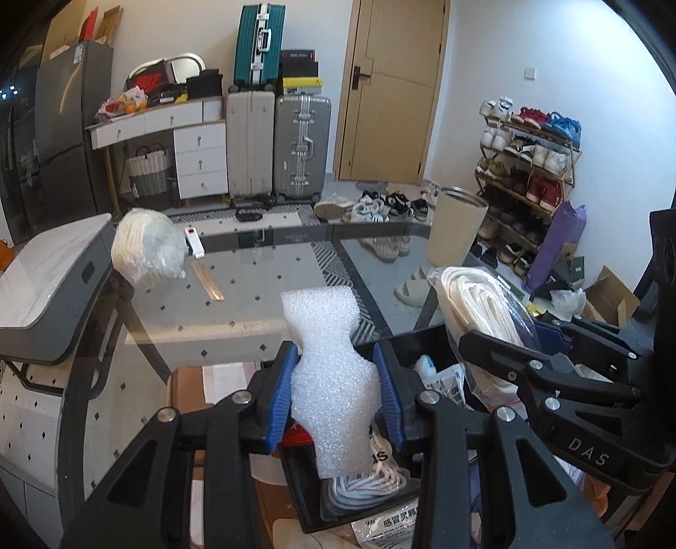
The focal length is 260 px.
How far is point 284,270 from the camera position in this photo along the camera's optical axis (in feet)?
1.234

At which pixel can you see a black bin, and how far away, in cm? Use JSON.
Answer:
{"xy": [406, 338], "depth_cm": 20.0}

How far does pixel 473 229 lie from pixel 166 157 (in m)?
1.760

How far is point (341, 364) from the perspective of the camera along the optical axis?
108 millimetres

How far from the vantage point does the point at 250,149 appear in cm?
138.7

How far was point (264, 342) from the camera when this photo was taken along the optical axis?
270mm

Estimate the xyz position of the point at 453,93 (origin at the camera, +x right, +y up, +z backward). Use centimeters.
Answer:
(106.6, 169.6, -172.7)

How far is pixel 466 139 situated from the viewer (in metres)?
1.773

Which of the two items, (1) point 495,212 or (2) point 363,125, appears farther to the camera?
(2) point 363,125

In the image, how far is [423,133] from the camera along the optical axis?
6.851 feet

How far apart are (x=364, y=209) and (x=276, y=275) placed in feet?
3.634

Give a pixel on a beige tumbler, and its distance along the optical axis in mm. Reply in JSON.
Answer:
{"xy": [456, 228], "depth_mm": 357}

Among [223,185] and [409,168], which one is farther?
[409,168]

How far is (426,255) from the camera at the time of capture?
432 mm

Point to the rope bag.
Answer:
(478, 308)

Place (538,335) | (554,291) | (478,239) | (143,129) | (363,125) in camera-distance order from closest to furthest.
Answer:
(538,335)
(554,291)
(143,129)
(478,239)
(363,125)

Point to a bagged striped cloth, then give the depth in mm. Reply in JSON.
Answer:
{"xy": [363, 486], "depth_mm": 124}

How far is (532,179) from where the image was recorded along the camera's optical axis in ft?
3.558

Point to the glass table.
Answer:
(254, 296)

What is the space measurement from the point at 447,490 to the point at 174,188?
1892 millimetres

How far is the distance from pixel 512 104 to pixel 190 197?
7.110 ft

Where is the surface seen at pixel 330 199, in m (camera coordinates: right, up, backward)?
(-0.036, 0.482, -1.503)
